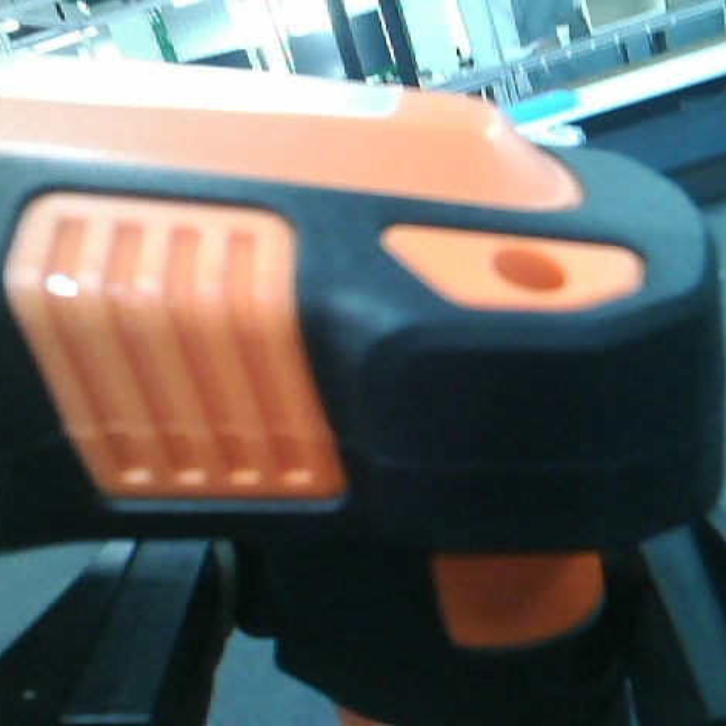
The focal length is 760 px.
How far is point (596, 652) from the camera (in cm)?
7.7
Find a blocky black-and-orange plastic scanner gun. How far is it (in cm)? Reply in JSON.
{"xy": [386, 345], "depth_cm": 5.1}
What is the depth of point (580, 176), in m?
0.069
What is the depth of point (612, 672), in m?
0.075
